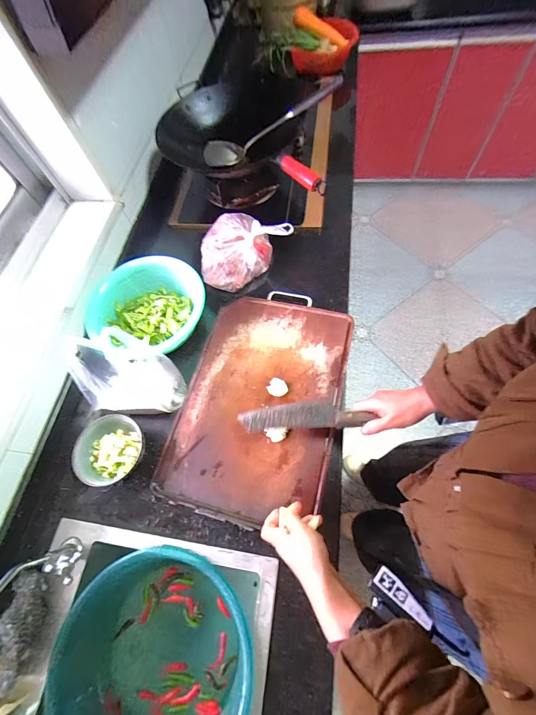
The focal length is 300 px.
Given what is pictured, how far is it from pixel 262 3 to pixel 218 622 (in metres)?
2.15

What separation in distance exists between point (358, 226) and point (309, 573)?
6.026 ft

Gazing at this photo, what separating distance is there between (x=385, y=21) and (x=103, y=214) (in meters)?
1.55

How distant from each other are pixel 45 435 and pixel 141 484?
8.73 inches

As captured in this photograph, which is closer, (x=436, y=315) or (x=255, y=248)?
(x=255, y=248)

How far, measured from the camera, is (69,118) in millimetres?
597

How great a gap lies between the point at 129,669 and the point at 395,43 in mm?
2395

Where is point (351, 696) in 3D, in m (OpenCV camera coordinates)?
(0.073, 0.294, 0.255)

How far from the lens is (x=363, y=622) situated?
0.996ft

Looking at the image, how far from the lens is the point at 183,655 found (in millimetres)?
508

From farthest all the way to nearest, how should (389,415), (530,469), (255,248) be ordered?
(255,248) → (389,415) → (530,469)

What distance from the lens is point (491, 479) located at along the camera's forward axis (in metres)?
0.23

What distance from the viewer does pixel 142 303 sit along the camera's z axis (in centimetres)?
71.1

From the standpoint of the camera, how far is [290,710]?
0.43m

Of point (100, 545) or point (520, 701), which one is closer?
point (520, 701)

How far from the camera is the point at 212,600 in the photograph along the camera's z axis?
54.1 centimetres

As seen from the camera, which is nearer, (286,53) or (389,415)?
(389,415)

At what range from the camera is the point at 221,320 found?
2.216 ft

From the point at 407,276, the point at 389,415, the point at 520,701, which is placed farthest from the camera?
the point at 407,276

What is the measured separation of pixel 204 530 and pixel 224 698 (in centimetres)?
25.4

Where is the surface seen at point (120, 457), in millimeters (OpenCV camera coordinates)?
(-271, 184, 549)

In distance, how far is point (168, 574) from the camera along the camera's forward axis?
560 millimetres

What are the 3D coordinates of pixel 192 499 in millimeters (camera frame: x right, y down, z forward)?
(-132, 250, 524)
